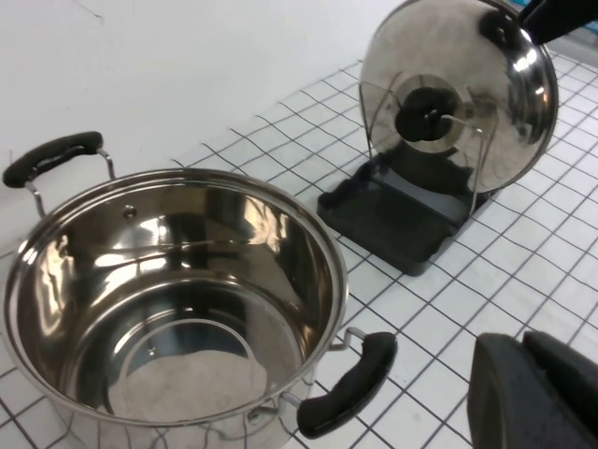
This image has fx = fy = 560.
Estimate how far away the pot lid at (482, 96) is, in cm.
54.6
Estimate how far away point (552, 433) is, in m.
0.07
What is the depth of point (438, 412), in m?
0.48
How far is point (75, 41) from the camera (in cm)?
51.3
